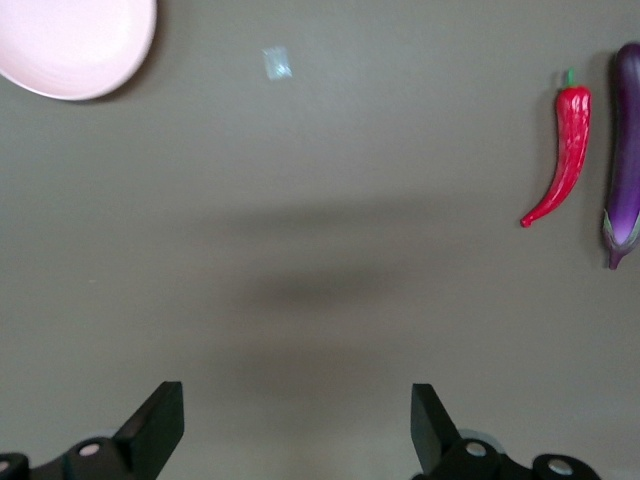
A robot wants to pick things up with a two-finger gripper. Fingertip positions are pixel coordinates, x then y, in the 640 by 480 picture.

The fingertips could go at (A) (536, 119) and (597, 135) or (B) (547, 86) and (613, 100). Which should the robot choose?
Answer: A

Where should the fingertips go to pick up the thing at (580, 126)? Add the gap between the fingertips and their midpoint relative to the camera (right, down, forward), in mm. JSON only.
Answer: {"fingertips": [[544, 162], [593, 127]], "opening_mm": 63, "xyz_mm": [279, -113, 437]}

